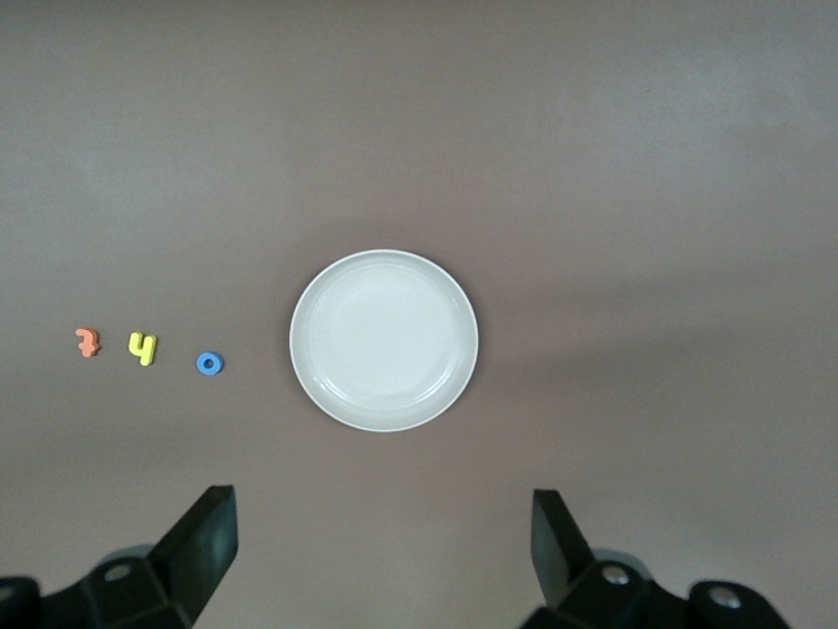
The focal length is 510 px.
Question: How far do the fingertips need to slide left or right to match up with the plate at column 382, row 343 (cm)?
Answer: 2.8 left

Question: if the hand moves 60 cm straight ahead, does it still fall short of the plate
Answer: no

